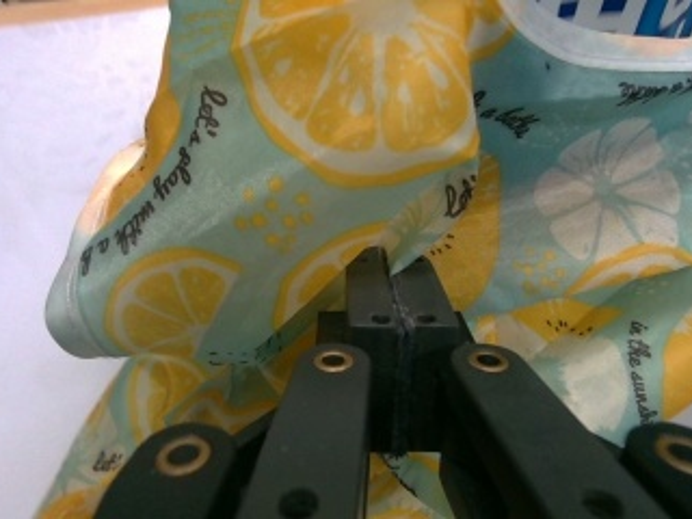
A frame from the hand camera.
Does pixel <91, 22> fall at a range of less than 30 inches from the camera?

Yes

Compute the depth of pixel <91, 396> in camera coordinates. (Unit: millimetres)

180 millimetres

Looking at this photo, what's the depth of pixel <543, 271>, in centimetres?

13.5 centimetres

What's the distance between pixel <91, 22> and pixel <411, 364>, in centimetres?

42.8 centimetres

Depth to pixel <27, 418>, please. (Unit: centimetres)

17.2 centimetres

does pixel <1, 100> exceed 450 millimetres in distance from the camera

No

